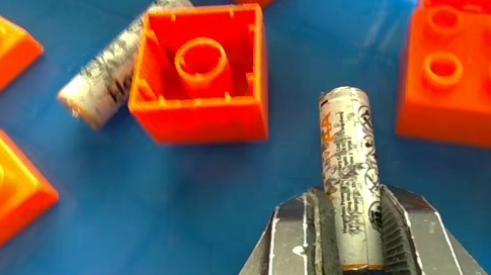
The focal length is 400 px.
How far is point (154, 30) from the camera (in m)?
0.112
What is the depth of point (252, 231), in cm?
10.6
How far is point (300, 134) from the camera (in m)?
0.117
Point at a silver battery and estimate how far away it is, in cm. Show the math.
Pixel: (351, 173)
Endpoints: (324, 183), (378, 179)
Size in pixels = √((378 − 324)² + (183 − 179)²) = 54 px
Actual size ≈ 1.3 cm
Distance = focal length × actual size / size in pixels = 400 × 1.3 / 54 = 9.6 cm
